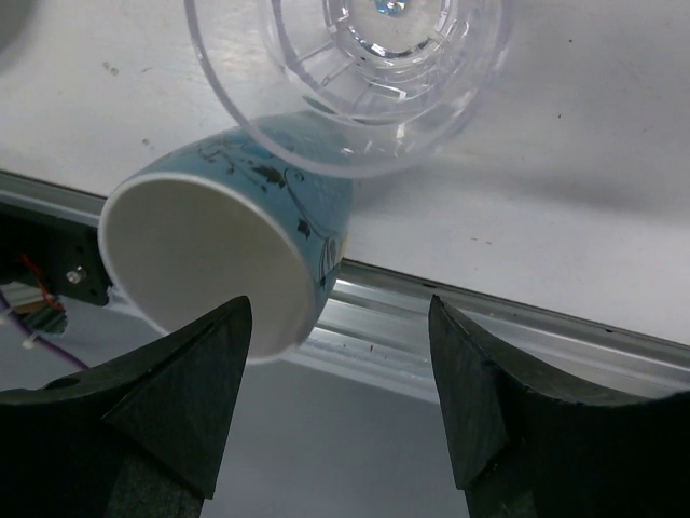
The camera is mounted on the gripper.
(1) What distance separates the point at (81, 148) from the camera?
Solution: about 259 mm
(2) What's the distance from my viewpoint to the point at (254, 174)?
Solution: about 130 mm
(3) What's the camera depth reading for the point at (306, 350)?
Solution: about 308 mm
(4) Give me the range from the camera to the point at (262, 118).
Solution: about 218 mm
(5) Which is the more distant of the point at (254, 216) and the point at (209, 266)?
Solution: the point at (209, 266)
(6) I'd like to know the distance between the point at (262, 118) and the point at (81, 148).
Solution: about 128 mm
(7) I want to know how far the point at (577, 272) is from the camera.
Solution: about 222 mm
